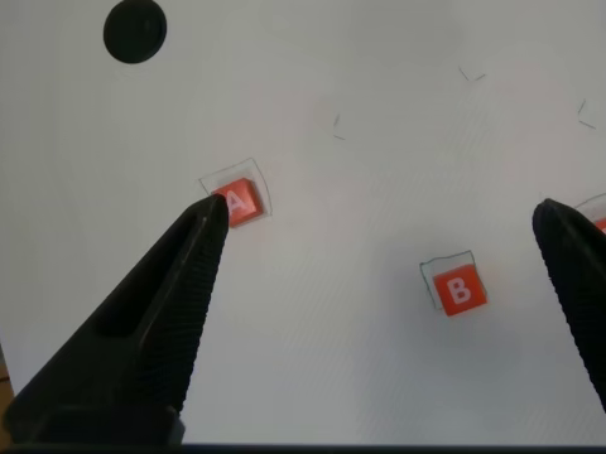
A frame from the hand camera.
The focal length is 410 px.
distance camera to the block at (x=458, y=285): 11 inches
